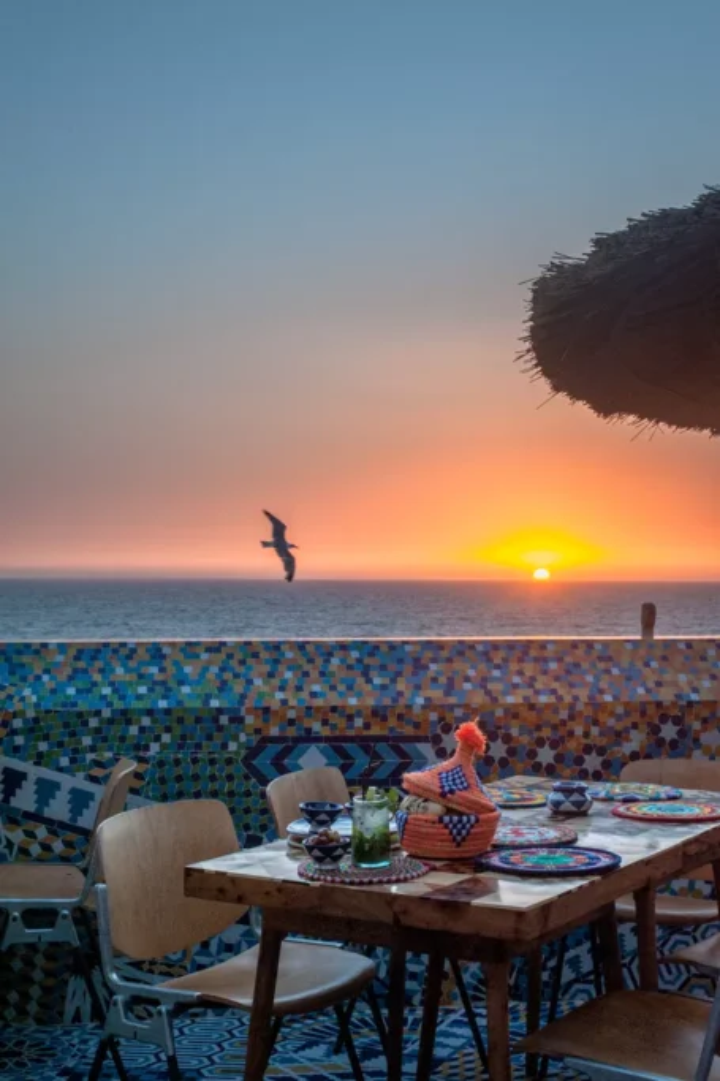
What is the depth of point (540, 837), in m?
3.033
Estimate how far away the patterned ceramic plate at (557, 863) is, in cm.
275.6
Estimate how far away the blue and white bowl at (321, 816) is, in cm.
302.3
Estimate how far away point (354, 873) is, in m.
2.680
